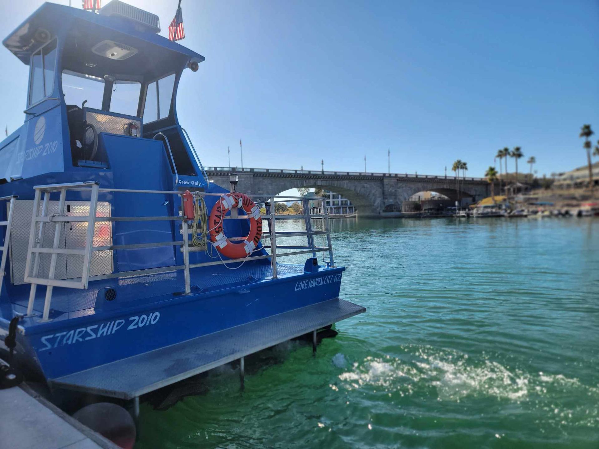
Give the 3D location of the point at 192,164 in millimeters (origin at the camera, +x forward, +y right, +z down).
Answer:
(6617, -1967, -1105)

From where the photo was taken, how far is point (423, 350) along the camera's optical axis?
17.9 feet

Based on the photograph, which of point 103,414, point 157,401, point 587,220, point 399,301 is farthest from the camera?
point 399,301

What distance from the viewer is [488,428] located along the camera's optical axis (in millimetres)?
3533

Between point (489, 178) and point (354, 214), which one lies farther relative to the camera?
point (354, 214)

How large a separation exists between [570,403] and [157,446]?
14.0 ft

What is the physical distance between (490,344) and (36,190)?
20.7 ft

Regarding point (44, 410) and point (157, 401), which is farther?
point (157, 401)

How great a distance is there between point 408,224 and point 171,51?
3982 centimetres

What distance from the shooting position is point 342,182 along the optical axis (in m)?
62.8

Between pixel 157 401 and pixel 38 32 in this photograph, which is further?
pixel 38 32

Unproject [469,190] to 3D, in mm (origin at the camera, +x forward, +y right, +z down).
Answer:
(34281, 16134, -3239)

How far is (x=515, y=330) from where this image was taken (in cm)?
621

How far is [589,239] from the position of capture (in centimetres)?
479

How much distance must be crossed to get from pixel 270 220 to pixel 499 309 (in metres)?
5.44

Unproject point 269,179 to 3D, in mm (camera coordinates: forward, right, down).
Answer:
(55562, -4626, -6879)

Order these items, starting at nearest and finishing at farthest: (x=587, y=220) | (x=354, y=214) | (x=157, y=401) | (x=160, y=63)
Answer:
(x=587, y=220), (x=157, y=401), (x=160, y=63), (x=354, y=214)

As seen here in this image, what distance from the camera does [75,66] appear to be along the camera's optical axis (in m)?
5.95

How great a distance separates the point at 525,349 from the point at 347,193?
201 ft

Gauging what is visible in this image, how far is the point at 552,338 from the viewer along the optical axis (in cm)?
577

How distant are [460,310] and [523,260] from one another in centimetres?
732

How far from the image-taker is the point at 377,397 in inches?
167

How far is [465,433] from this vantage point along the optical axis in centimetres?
349
